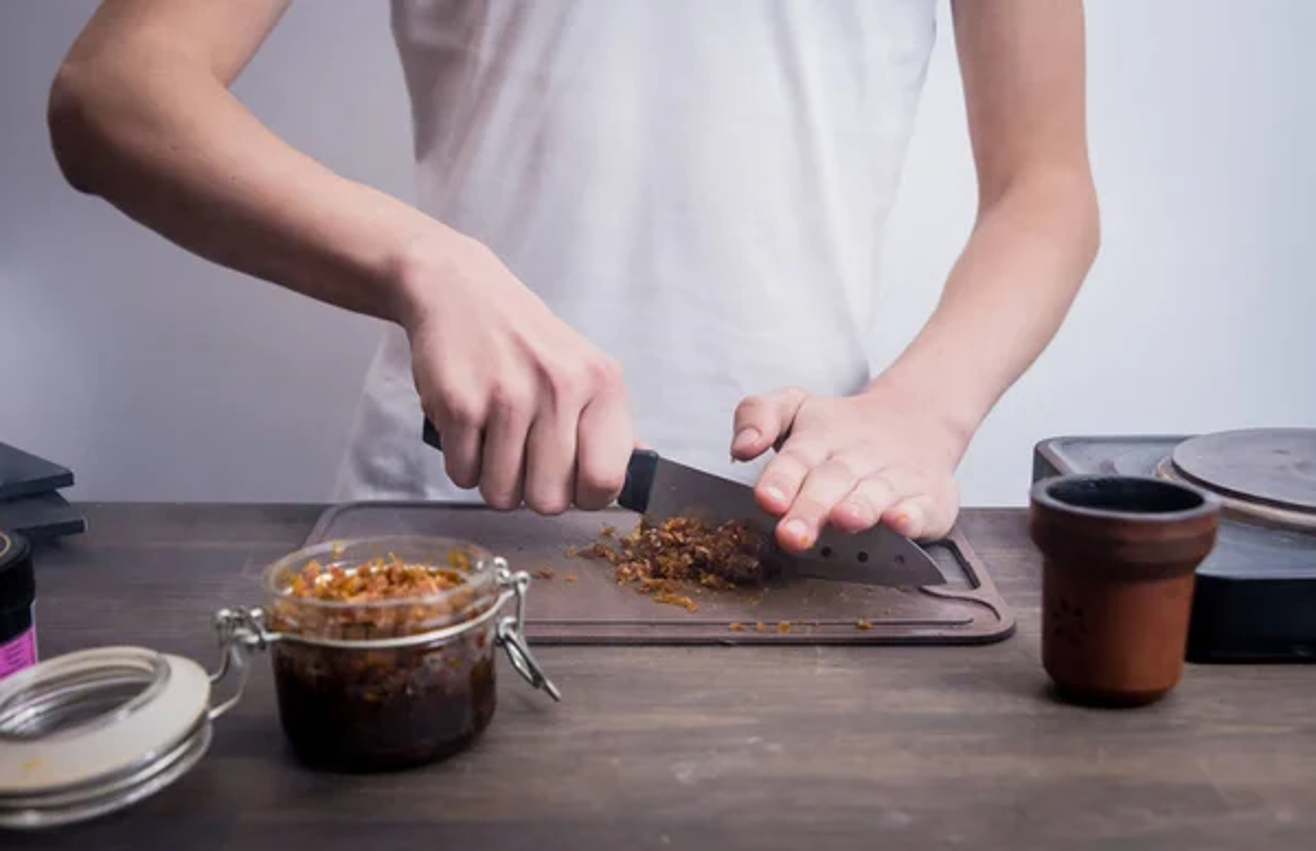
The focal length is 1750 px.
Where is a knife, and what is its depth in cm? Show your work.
Position in the image: (740, 503)
Edges: (428, 424), (942, 582)
Size in the image = sqrt((942 - 428)^2 + (582 - 424)^2) = 538 px
Actual size: about 29.9 cm
Depth = focal length * actual size / size in the image = 1750 * 29.9 / 538 = 97.3 cm
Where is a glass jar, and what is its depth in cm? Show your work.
Position in the image: (382, 654)
Edges: (281, 722), (496, 580)
Size in the image = sqrt((496 - 281)^2 + (722 - 580)^2) = 258 px
Actual size: about 11.1 cm
Depth = focal length * actual size / size in the image = 1750 * 11.1 / 258 = 75.3 cm
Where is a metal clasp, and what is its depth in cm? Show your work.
Position in the image: (516, 632)
Edges: (501, 560), (556, 700)
Size in the image = sqrt((556 - 501)^2 + (700 - 560)^2) = 150 px
Actual size: about 7.0 cm
Depth = focal length * actual size / size in the image = 1750 * 7.0 / 150 = 81.7 cm
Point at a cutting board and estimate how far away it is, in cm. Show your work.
Position in the image: (716, 615)
Edges: (314, 536), (1012, 628)
Size in the image = sqrt((1012 - 314)^2 + (628 - 536)^2) = 704 px
Actual size: about 37.1 cm
Depth = focal length * actual size / size in the image = 1750 * 37.1 / 704 = 92.2 cm
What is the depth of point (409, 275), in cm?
93.0
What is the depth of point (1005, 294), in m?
1.12
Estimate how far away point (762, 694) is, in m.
0.83
